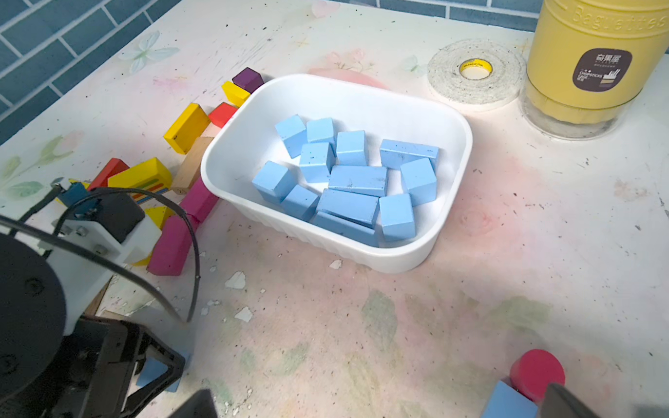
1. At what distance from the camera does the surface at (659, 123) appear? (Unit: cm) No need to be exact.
32 cm.
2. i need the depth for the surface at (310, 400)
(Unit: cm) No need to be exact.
27 cm.
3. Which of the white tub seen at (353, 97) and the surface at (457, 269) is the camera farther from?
The white tub seen at (353, 97).
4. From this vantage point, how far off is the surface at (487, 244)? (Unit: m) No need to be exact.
0.30 m.
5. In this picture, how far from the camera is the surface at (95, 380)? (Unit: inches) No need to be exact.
8 in.
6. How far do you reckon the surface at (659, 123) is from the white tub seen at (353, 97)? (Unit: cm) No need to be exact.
34 cm.
